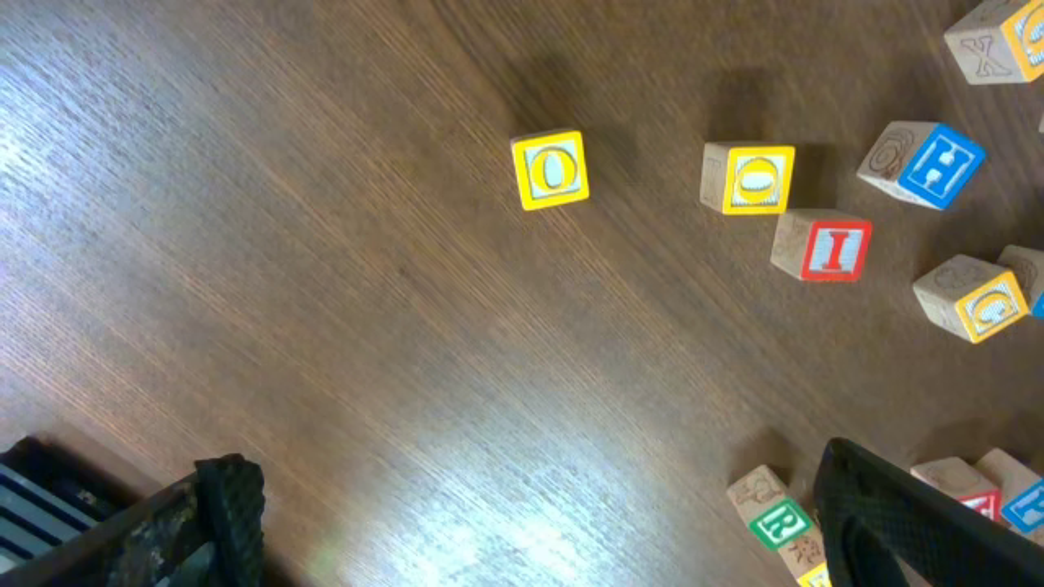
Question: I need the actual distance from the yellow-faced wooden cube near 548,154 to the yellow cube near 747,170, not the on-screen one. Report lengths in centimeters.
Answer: 9.0 centimeters

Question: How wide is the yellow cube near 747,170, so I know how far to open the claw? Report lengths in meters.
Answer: 0.039 meters

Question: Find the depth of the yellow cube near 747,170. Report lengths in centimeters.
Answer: 23.6 centimeters

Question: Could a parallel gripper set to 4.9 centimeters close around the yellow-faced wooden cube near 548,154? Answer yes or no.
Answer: Yes

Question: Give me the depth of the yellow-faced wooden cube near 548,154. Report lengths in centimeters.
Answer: 23.0 centimeters

